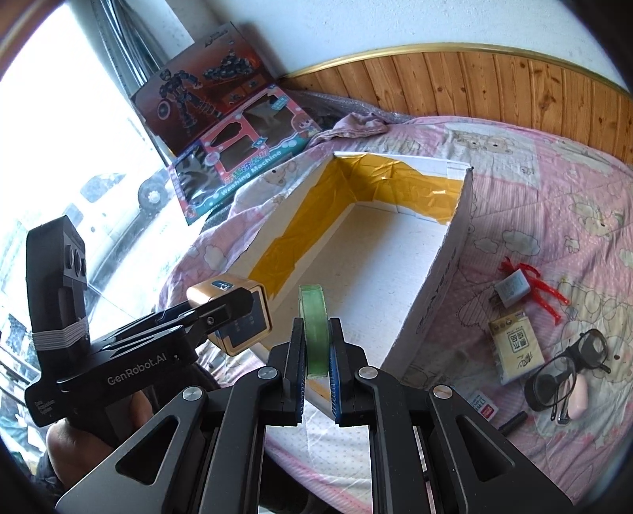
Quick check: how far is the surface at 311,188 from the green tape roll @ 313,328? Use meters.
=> around 0.301 m
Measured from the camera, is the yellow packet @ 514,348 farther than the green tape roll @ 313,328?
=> yes
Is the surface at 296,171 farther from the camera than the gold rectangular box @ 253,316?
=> yes
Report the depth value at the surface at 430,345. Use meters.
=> around 0.255 m
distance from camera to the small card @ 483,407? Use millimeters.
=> around 180 mm
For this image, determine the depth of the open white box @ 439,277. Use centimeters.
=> around 21.4 cm
